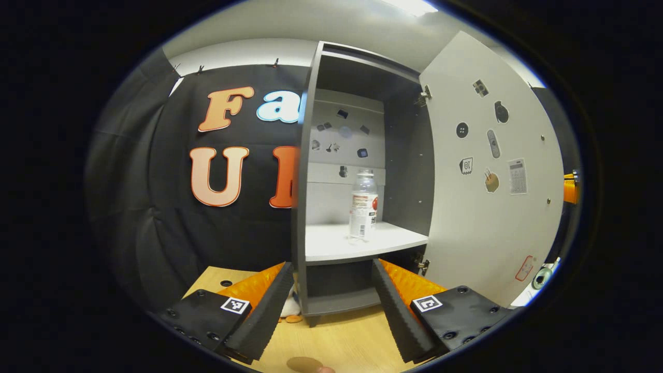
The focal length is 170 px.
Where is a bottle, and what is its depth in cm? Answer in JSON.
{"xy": [364, 189], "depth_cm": 36.3}
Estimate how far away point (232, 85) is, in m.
0.615
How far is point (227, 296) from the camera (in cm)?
7.2
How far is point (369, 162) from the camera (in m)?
0.624
